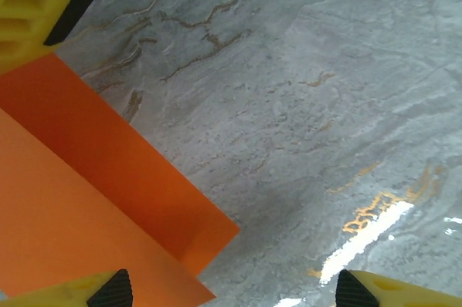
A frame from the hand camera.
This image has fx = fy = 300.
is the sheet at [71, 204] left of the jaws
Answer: Yes.
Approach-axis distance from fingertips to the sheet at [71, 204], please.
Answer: 5.2 cm.
